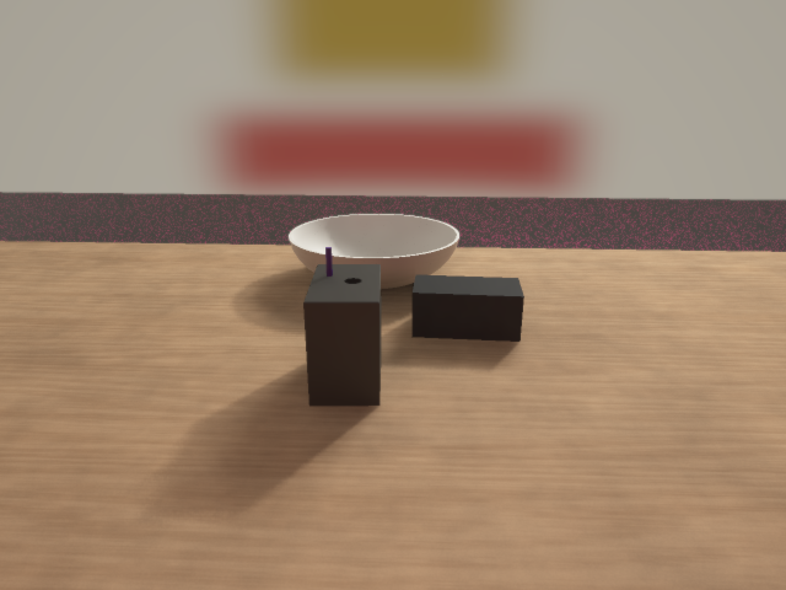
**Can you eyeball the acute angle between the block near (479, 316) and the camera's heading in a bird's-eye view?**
84°.

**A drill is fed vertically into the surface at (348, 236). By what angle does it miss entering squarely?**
52°.

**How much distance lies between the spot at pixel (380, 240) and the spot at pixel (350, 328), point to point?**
33.7 cm.

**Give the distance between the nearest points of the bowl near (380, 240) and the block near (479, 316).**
2.8 cm.

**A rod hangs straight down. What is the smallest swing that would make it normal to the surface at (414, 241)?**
48°.

